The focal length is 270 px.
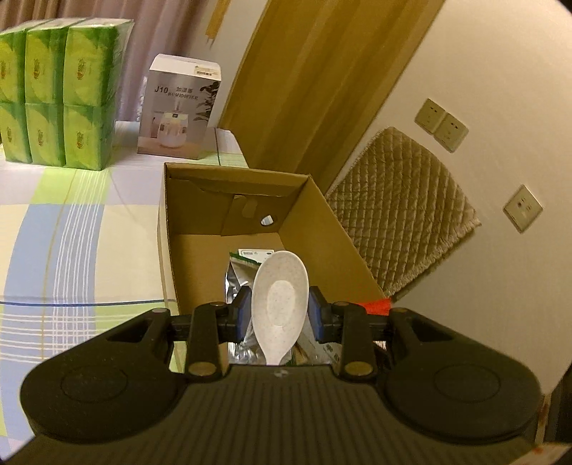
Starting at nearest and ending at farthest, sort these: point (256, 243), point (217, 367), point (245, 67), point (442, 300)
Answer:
point (217, 367), point (256, 243), point (245, 67), point (442, 300)

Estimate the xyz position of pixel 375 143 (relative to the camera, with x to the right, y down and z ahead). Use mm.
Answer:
(288, -256, 749)

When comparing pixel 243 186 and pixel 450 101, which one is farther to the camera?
pixel 450 101

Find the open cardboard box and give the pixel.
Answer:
[168, 233]

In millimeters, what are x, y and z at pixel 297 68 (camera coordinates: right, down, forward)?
(40, -399, 584)

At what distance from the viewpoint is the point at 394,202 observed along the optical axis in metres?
0.703

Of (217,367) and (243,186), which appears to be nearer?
(217,367)

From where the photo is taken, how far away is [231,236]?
0.418 m

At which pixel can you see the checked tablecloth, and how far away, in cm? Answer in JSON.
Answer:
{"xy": [72, 233], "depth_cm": 29.6}

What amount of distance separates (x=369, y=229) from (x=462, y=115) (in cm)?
43.7

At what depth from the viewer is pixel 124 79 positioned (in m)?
0.997

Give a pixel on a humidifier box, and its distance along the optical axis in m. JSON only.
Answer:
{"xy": [179, 107], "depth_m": 0.417}

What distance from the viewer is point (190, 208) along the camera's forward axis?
345 millimetres

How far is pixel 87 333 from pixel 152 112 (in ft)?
1.227

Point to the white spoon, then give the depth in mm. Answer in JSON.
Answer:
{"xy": [281, 304], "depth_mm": 150}

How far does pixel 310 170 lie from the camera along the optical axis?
2.967 ft

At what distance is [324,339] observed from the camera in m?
0.105

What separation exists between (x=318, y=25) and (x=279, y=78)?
0.173 meters

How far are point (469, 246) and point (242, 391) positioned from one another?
72.4cm

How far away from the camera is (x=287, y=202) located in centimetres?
40.8

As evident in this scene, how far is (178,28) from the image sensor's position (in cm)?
93.5
